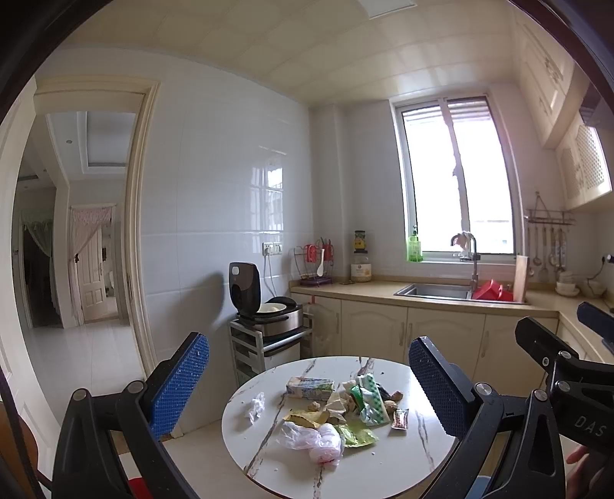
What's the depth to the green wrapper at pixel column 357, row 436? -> ~379 mm
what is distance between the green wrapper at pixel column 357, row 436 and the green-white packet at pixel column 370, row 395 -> ~108 mm
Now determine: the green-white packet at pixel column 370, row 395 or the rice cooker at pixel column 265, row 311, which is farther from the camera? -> the rice cooker
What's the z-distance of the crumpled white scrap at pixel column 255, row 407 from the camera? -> ~478 mm
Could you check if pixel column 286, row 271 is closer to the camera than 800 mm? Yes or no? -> no
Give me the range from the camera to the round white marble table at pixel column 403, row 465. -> ~284 mm
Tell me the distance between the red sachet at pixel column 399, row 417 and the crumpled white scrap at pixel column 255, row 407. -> ~315 mm
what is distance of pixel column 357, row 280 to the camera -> ~1813 mm
